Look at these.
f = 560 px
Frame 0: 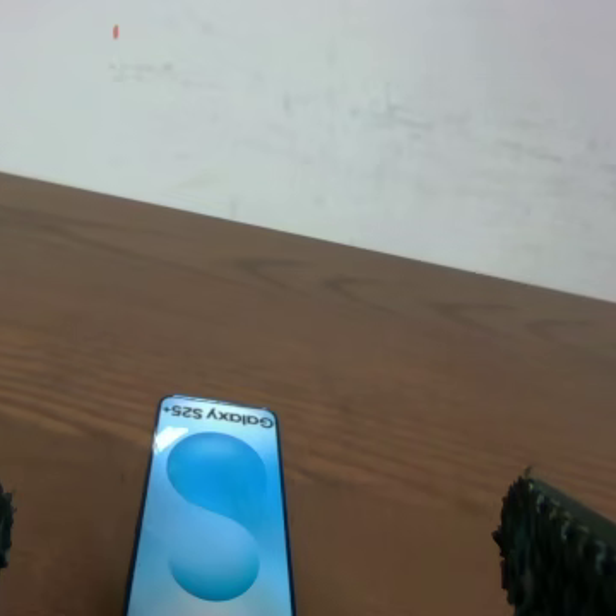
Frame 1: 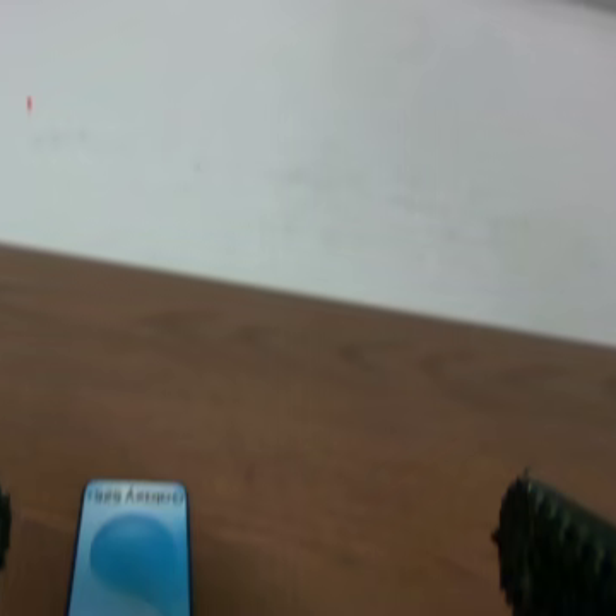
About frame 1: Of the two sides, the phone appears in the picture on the left.
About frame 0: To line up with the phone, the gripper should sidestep left.
